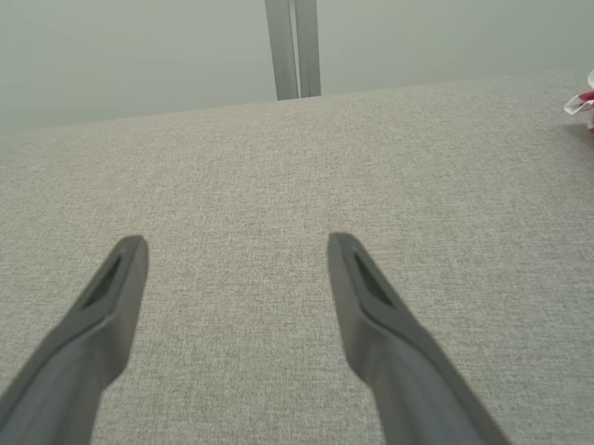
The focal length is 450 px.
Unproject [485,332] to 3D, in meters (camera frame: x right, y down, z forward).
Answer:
(0.083, 0.049, 0.218)

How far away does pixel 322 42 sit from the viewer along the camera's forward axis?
725 millimetres

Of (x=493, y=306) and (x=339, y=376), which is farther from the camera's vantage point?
(x=493, y=306)

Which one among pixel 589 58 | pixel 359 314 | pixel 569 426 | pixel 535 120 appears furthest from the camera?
pixel 589 58

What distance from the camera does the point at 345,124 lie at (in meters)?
0.39

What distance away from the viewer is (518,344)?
0.21 m

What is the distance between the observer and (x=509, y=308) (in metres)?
0.23

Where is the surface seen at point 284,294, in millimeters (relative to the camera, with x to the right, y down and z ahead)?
(-7, 38, 240)

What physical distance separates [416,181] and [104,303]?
256mm

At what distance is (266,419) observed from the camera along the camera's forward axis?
0.19 m

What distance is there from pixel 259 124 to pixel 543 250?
24.8 cm

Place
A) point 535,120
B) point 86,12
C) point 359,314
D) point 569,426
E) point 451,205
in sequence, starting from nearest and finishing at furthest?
point 359,314 → point 569,426 → point 451,205 → point 535,120 → point 86,12

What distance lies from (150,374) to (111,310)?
5.73 inches

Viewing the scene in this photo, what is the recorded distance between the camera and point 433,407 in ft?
0.24

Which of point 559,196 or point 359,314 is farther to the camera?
point 559,196

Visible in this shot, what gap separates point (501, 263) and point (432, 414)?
0.20 metres

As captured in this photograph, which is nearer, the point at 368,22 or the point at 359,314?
the point at 359,314

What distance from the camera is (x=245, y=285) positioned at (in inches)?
9.72

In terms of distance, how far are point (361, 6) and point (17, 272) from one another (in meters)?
0.62

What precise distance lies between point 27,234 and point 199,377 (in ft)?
0.61

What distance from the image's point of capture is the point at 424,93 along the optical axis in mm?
442

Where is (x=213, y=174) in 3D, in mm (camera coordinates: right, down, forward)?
(-63, -36, 338)

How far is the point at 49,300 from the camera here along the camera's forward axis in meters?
0.25
